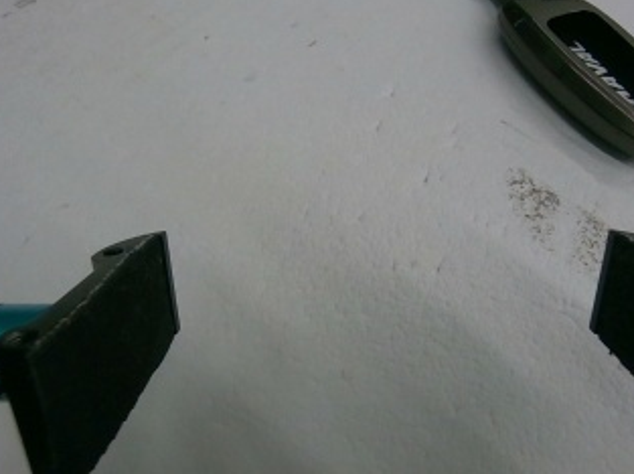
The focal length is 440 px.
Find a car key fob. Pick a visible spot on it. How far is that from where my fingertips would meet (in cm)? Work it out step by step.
Where the fingertips would meet: pixel (370, 264), depth ≈ 11.2 cm
Car key fob: pixel (596, 71), depth ≈ 16.6 cm
Forward = object depth - fingertip depth = 16.6 - 11.2 = 5.4 cm
Right of the fingertips ≈ 9.1 cm
Down from the fingertips ≈ -6.9 cm
Total distance = √(forward² + right² + down²) = √(5.4² + 9.1² + (-6.9)²) = 12.6 cm
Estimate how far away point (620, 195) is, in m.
0.15
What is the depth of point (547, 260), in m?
0.14
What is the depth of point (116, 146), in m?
0.15
